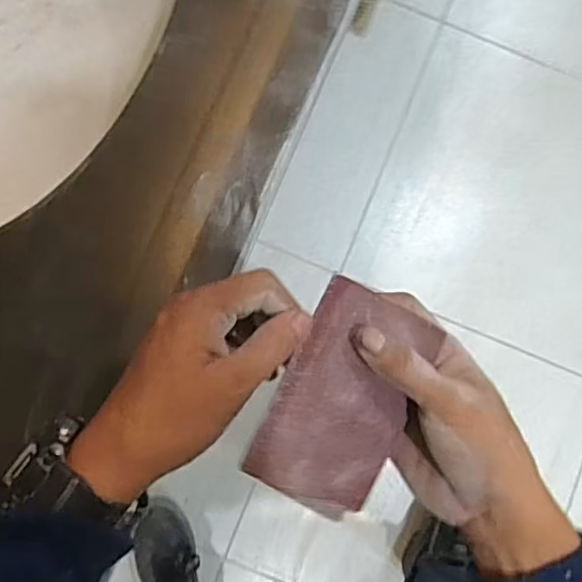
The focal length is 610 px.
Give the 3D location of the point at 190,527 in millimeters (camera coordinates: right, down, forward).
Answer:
(-201, 471, 1209)

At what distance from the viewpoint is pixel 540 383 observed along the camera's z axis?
1272mm

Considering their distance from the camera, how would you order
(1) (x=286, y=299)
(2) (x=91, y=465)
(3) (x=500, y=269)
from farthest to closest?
1. (3) (x=500, y=269)
2. (1) (x=286, y=299)
3. (2) (x=91, y=465)

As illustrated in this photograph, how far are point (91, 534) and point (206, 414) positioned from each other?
0.079 metres

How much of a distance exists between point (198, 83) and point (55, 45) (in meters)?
0.264

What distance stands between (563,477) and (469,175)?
670 mm

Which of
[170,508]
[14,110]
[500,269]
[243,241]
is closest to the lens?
[243,241]

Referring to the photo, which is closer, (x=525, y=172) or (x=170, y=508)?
(x=170, y=508)

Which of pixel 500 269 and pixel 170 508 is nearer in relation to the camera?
pixel 170 508

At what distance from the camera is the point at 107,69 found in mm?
599

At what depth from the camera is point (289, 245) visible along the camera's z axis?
1262mm

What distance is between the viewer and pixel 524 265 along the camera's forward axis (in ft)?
4.220

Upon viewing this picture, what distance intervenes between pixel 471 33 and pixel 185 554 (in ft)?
4.029

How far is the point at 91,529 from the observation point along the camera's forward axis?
0.962 feet

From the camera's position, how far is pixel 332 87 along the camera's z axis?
4.236ft

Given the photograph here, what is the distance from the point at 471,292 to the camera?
1.284 meters

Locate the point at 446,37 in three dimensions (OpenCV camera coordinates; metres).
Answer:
(0.341, -0.555, 1.327)

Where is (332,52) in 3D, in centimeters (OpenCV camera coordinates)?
(3.1, -17.9, 45.4)

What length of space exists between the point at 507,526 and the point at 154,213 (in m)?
0.304

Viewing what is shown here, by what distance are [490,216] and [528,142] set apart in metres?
0.188

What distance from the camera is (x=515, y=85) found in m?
1.328

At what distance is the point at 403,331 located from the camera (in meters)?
0.348

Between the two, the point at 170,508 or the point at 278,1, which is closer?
the point at 278,1
